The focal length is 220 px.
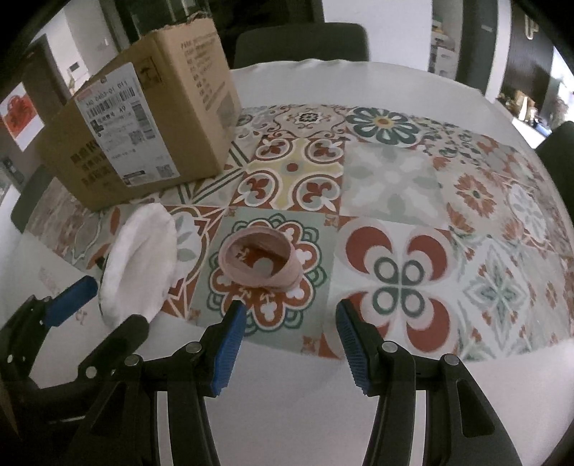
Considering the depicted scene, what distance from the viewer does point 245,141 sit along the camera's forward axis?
0.752 feet

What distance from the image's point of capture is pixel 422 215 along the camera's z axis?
152 millimetres

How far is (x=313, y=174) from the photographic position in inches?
7.35

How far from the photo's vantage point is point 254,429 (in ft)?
0.320

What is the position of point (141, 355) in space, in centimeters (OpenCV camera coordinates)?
(-11.3, 8.3, 12.5)

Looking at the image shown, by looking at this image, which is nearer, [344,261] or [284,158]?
[344,261]

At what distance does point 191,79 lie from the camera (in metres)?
0.123

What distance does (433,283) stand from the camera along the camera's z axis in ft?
0.413

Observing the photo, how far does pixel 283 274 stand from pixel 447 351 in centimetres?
11.7

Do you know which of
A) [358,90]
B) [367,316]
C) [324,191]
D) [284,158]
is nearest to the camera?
[367,316]

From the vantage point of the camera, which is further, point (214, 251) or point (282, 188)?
point (282, 188)

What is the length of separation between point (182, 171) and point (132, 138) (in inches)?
2.47

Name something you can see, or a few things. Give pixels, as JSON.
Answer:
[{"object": "pink band", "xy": [260, 263]}]

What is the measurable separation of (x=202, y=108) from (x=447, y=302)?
23.7 cm

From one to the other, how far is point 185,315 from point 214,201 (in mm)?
103

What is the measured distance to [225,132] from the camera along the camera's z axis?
0.206m

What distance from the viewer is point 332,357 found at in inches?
4.55

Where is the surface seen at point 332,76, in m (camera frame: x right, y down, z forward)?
(0.078, -0.318, 0.317)
